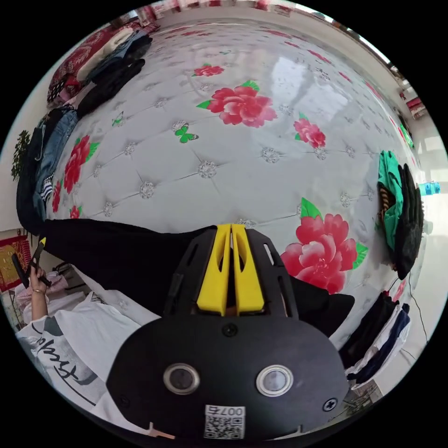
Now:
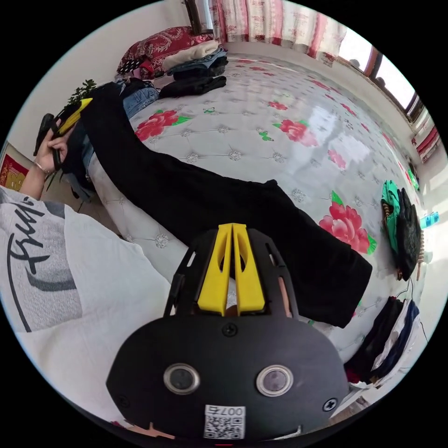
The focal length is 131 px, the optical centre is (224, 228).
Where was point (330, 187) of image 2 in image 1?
[300, 193]
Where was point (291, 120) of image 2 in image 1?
[229, 86]
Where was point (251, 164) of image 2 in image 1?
[168, 199]
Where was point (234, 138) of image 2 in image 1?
[143, 158]
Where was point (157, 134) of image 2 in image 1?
[77, 180]
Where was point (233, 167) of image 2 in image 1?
[148, 211]
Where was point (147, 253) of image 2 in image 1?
[119, 313]
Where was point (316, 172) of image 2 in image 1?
[274, 173]
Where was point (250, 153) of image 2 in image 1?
[164, 177]
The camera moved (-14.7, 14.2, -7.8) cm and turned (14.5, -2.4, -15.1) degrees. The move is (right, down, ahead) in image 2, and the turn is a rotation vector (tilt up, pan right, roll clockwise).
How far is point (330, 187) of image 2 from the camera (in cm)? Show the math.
Same point in image 1: (300, 193)
Lens distortion: too large to triangulate
Depth by eye ≈ 28.6 cm
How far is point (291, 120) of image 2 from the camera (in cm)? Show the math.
Same point in image 1: (229, 86)
Lens distortion: too large to triangulate
Depth by eye ≈ 34.6 cm
